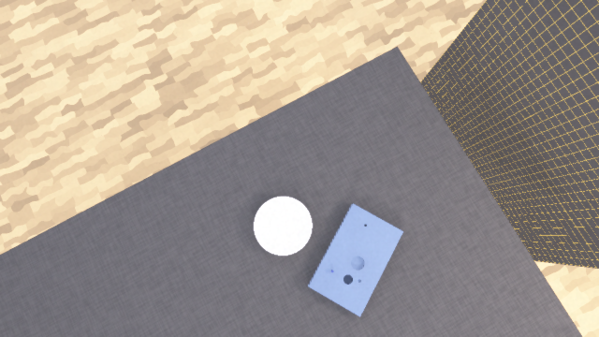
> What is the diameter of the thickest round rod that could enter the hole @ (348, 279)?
around 16 millimetres
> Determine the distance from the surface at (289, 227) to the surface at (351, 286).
around 147 millimetres
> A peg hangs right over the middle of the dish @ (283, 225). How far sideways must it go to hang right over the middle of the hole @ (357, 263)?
around 143 millimetres
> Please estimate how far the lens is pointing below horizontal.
around 80 degrees
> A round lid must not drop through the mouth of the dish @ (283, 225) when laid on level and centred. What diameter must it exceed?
around 99 millimetres
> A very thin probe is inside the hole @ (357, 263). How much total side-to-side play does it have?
around 23 millimetres
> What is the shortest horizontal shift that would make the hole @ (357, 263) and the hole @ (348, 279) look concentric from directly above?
around 32 millimetres
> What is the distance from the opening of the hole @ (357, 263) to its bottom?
around 5 millimetres
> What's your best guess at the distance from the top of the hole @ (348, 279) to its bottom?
around 14 millimetres
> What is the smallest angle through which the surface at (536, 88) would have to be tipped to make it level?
around 90 degrees
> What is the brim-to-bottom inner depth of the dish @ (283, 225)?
around 14 millimetres
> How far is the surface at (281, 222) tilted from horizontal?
around 0 degrees
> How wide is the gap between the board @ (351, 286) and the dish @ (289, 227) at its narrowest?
around 38 millimetres
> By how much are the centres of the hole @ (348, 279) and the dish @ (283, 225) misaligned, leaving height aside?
around 144 millimetres
